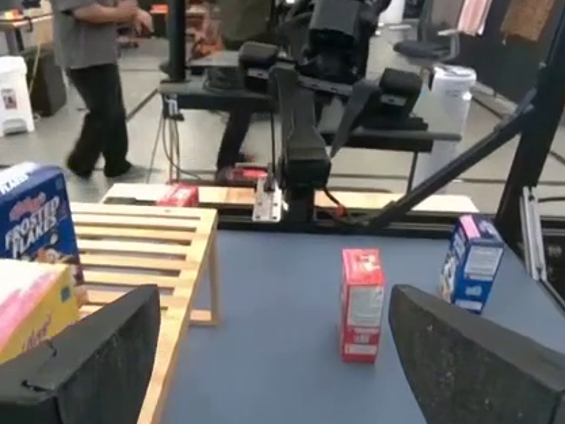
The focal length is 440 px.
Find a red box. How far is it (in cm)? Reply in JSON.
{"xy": [363, 271], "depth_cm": 48.4}
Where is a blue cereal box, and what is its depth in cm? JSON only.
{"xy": [474, 253], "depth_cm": 54.4}
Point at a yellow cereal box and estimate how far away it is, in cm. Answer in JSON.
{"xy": [14, 305], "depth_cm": 18.3}
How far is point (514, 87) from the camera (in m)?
4.108
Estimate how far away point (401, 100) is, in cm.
44.8
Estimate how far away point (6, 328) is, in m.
0.172
